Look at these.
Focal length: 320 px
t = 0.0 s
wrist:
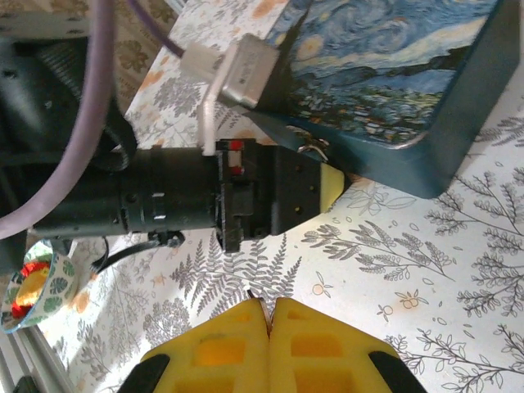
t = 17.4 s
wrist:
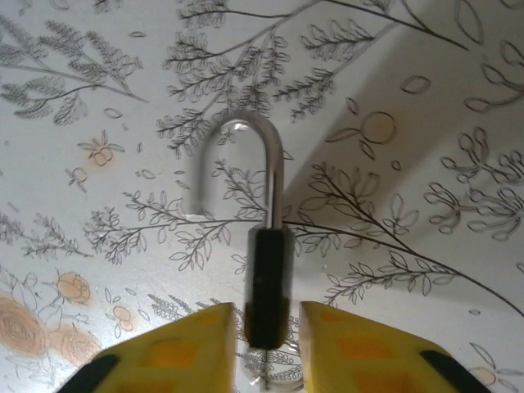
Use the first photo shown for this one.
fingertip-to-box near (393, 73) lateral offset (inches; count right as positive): 3
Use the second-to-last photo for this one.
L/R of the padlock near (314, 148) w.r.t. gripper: right
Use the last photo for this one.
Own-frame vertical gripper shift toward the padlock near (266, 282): up
